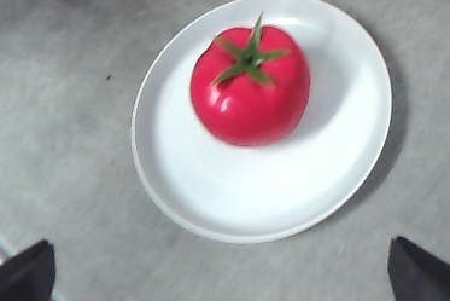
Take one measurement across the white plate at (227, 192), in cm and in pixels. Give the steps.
Real size ≈ 18.3 cm
Edge pixels: (133, 118), (389, 118)
Size in pixels = 389 − 133 = 256 px
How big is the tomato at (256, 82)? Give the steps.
Real size ≈ 7.8 cm
Edge pixels: (193, 106), (307, 64)
Size in pixels = √((307 − 193)² + (106 − 64)²) = 121 px
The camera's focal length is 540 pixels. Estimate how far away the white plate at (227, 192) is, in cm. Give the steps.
Distance from the camera = focal length × real size ÷ size in pixels = 540 × 18.3 ÷ 256 = 38.6 cm
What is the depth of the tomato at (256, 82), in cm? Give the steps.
Distance from the camera = focal length × real size ÷ size in pixels = 540 × 7.8 ÷ 121 = 34.8 cm
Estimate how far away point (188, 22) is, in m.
0.450
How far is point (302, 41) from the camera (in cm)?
40.3
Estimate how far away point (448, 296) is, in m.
0.095
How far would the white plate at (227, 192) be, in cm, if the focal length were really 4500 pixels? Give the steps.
Distance from the camera = focal length × real size ÷ size in pixels = 4500 × 18.3 ÷ 256 = 321.7 cm
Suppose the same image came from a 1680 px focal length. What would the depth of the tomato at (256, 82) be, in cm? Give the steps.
Distance from the camera = focal length × real size ÷ size in pixels = 1680 × 7.8 ÷ 121 = 108.3 cm
